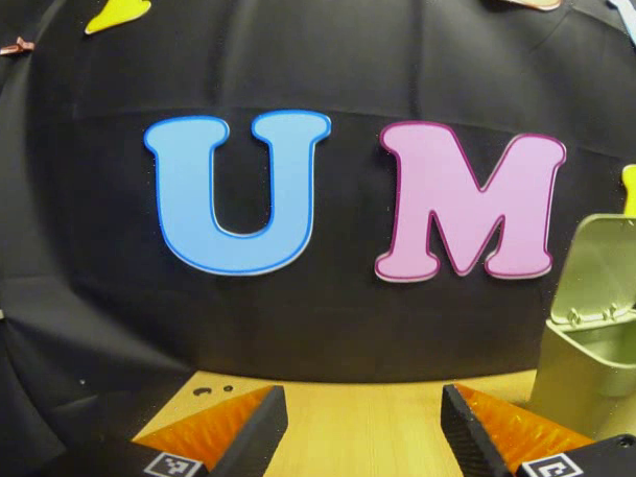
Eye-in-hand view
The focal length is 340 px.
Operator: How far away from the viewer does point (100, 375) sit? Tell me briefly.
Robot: Seen from the camera, point (100, 375) lies at a depth of 651 millimeters.
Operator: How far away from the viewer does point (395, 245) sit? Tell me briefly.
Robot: Seen from the camera, point (395, 245) lies at a depth of 558 millimeters.
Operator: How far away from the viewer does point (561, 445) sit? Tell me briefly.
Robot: Seen from the camera, point (561, 445) lies at a depth of 66 millimeters.
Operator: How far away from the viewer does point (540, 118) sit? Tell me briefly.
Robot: Seen from the camera, point (540, 118) lies at a depth of 484 millimeters.
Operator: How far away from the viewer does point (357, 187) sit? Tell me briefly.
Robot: Seen from the camera, point (357, 187) lies at a depth of 543 millimeters.
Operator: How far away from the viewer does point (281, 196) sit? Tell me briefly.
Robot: Seen from the camera, point (281, 196) lies at a depth of 548 millimeters.
